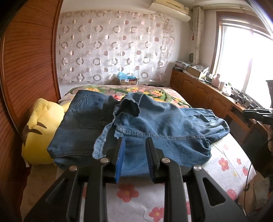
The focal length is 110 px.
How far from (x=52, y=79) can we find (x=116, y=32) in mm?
1363

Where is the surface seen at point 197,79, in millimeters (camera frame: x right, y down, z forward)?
(1048, -573, 1491)

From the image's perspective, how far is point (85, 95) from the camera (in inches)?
12.79

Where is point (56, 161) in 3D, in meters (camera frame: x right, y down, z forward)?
(-0.159, 0.097, 0.148)

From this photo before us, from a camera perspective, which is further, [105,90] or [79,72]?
[79,72]

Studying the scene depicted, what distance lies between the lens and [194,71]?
1559 mm

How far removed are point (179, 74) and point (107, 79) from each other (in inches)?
57.00

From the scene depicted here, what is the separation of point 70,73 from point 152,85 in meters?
1.657

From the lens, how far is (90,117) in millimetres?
276

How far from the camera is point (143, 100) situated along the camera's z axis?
0.306 meters

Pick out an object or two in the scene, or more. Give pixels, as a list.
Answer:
- bed (226, 164)
- wooden wardrobe (26, 71)

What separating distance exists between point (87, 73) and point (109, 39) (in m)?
0.761

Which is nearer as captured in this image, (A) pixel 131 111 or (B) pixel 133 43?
(A) pixel 131 111

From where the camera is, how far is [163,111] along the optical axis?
33.9 cm

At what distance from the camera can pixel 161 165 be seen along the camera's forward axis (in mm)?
72

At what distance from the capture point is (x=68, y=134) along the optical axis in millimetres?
204

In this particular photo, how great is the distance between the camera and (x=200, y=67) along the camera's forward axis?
1.608m

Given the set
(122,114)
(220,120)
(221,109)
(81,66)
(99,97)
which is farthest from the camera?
(81,66)
